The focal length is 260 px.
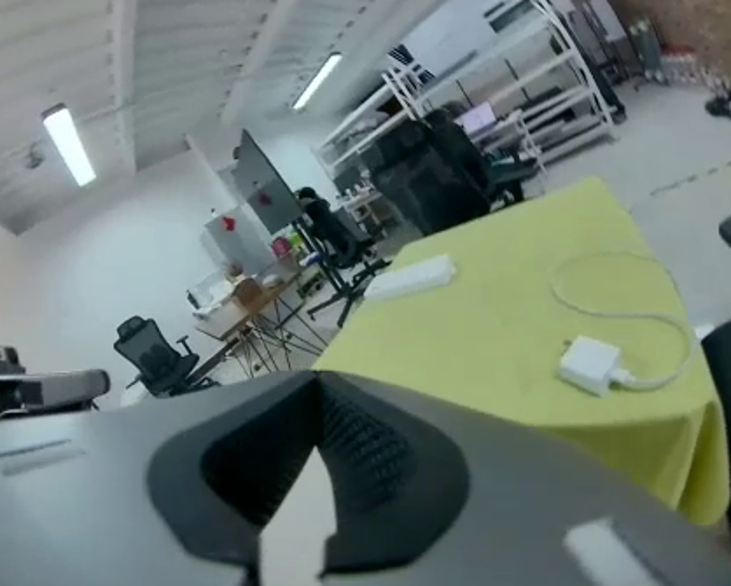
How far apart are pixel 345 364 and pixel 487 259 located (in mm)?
373

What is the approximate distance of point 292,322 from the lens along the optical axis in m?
2.957

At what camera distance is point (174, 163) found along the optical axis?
2.588m

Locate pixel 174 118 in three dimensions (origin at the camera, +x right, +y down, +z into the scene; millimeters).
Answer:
(-2246, -2018, 2156)

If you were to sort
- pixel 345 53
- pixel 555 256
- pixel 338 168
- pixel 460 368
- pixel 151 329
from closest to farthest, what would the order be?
1. pixel 460 368
2. pixel 555 256
3. pixel 151 329
4. pixel 345 53
5. pixel 338 168

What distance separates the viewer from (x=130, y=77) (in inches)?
42.56

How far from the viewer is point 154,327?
2.283 metres

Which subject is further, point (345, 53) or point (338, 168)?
point (338, 168)

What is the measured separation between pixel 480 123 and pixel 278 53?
252.0 centimetres

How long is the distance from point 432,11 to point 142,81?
375.4 centimetres

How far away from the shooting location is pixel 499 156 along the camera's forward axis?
3268 mm

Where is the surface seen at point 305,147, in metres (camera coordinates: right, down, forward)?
(-0.983, -2.454, 3.931)

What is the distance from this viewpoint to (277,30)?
1.668 m

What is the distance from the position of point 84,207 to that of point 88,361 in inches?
71.41

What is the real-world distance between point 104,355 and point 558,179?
5118 millimetres

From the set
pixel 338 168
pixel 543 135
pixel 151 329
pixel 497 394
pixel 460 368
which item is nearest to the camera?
pixel 497 394

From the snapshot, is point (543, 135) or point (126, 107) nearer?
point (126, 107)

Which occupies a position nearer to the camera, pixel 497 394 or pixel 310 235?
pixel 497 394

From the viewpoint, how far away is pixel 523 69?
9.406ft

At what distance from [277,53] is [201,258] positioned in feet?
9.090

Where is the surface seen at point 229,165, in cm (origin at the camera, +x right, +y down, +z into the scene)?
(-183.3, -171.0, 298.9)

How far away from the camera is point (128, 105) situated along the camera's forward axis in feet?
4.240

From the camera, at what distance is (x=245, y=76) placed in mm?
2179
